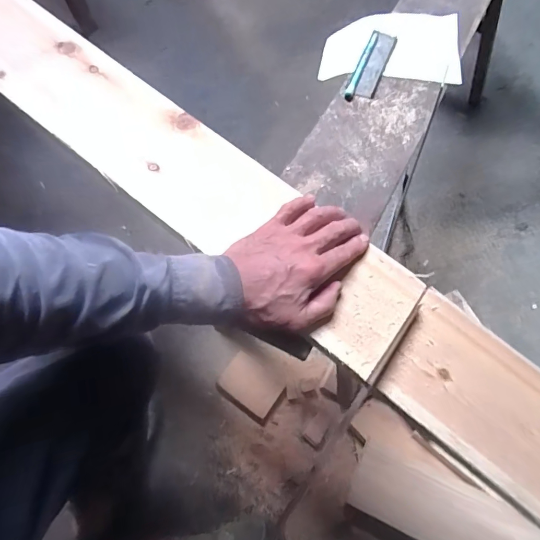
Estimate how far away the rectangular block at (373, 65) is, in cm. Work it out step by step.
Opposite edges: (389, 35), (362, 97)
Physical span ≈ 9.9 cm
Apparent span = sqrt((389 - 362)^2 + (97 - 35)^2) = 68 px
Focal length ≈ 410 px
Depth = focal length * physical span / apparent span = 410 * 9.9 / 68 = 59.7 cm
